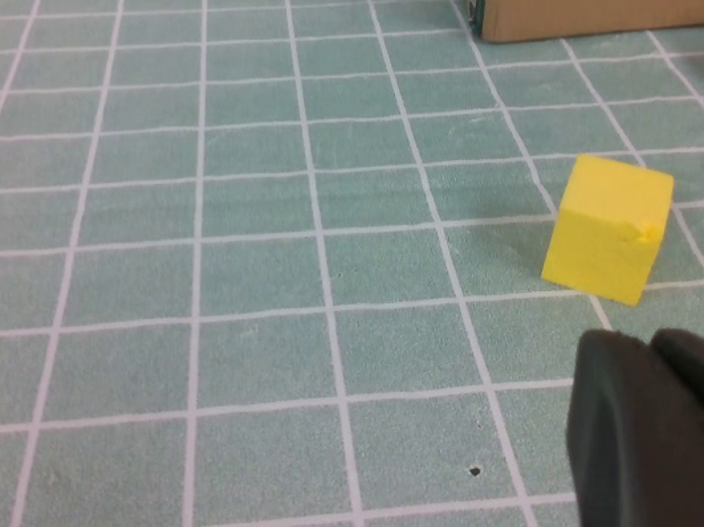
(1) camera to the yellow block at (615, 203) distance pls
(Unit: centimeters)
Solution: 28.1cm.
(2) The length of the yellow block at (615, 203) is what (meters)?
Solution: 0.049m.
